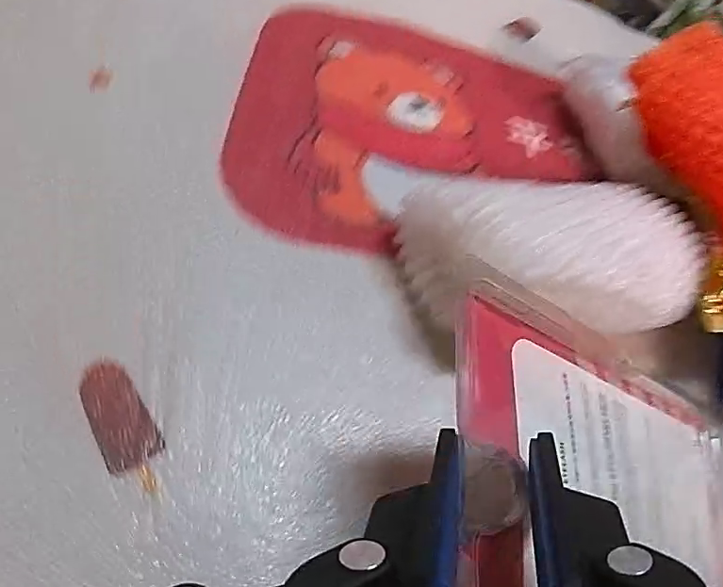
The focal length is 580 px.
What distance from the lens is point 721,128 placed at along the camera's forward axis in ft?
0.682

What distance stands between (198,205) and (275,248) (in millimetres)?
36

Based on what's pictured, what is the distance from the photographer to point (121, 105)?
9.27 inches

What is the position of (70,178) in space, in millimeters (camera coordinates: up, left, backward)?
(44, 119, -209)

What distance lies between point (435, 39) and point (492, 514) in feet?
0.992

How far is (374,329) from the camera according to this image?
214 mm

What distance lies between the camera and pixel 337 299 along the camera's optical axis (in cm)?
21.7

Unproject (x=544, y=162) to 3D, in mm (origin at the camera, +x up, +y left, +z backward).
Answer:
(72, -98, -300)

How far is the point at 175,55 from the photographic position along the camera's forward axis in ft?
0.863

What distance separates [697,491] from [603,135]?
0.677ft

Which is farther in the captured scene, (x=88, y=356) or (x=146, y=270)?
(x=146, y=270)

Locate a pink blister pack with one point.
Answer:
[591,482]

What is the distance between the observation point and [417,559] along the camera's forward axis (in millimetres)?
78

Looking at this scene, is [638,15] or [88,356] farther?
[638,15]

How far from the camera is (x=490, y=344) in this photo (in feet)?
0.447

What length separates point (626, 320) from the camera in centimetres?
20.6

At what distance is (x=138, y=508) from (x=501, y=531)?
0.352 ft
